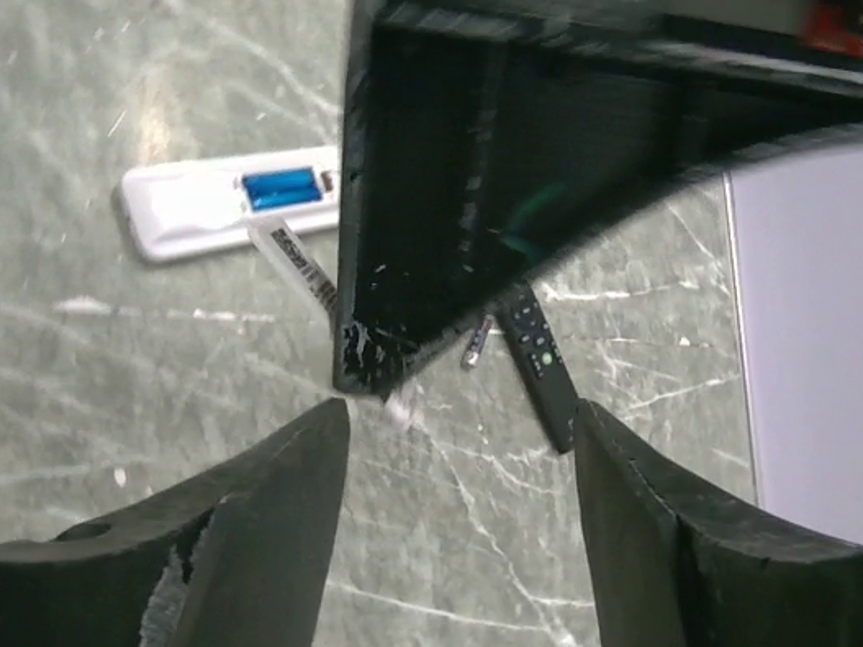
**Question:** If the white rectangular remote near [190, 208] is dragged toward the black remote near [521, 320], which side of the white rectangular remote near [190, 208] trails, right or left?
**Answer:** Left

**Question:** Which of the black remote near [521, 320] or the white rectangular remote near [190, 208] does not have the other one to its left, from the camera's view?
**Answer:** The white rectangular remote

